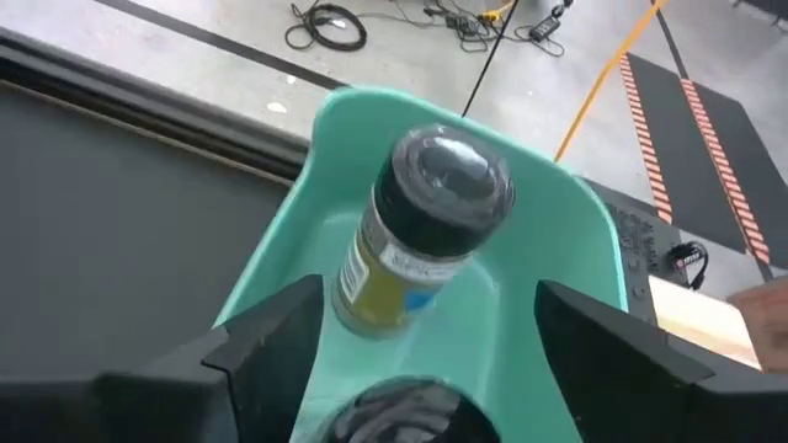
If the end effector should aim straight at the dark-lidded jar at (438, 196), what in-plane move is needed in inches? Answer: right 0.1 inches, up 0.8 inches
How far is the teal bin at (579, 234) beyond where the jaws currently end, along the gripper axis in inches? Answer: about 3.1 inches
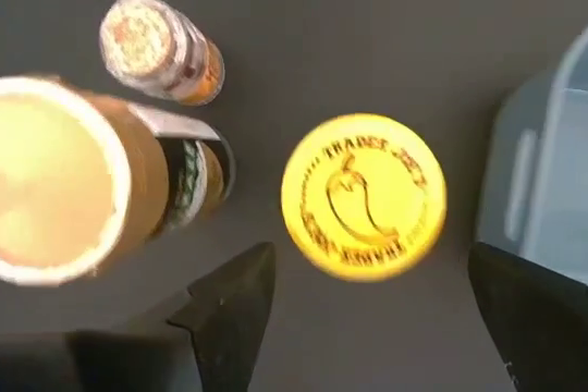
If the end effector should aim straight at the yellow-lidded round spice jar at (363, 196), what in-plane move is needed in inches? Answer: left 0.1 inches, up 0.8 inches
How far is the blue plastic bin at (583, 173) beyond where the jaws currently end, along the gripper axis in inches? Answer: about 4.2 inches
